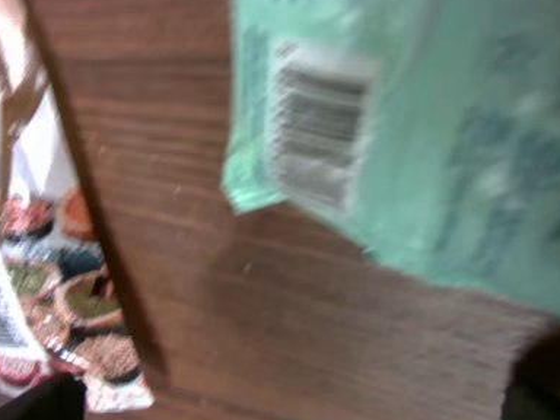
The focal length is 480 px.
[INFO] alignment offset from the gripper's centerline to the teal snack packet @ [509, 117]: 32 millimetres to the right, 56 millimetres up.
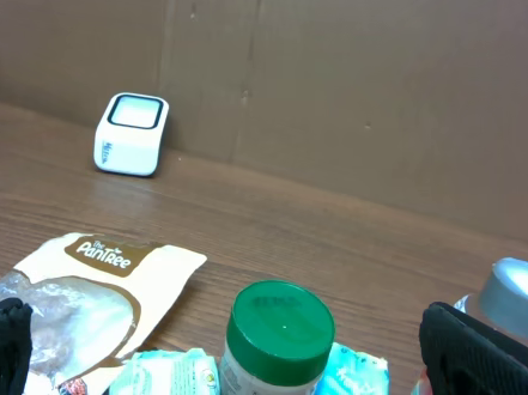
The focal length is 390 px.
[INFO] alignment offset from the gripper's centerline to the green lid: 27 millimetres to the right, 107 millimetres down.
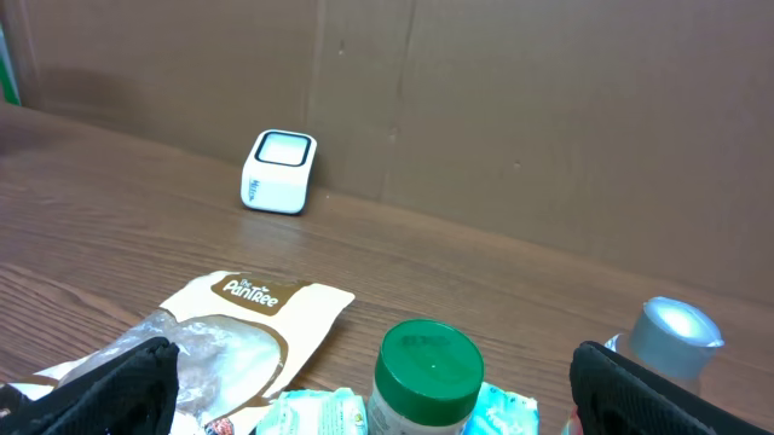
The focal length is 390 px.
[INFO] alignment offset from the gripper's centerline to the teal snack packet @ [506, 416]: 86 millimetres to the right, 173 millimetres down.
